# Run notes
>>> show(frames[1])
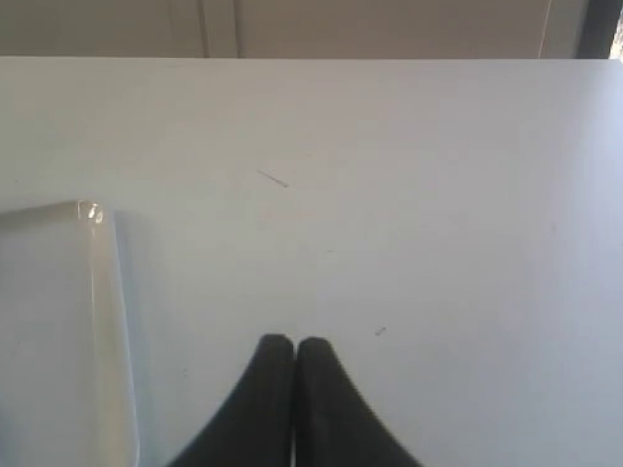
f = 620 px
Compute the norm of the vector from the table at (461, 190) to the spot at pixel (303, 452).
38.2 centimetres

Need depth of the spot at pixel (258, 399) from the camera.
9.1 centimetres

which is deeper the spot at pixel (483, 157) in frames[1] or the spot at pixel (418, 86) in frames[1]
the spot at pixel (418, 86) in frames[1]

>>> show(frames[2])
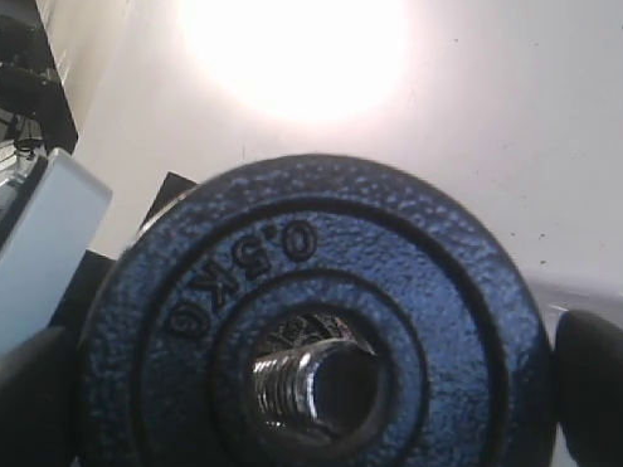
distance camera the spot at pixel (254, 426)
10.1 centimetres

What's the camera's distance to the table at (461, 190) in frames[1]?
44.4 centimetres

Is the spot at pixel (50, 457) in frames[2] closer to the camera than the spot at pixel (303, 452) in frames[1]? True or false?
false

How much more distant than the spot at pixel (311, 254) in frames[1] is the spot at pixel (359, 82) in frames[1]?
20.6 centimetres

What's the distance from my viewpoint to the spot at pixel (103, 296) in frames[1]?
36.6 centimetres

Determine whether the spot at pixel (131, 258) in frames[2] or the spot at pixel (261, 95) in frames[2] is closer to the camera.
the spot at pixel (131, 258) in frames[2]

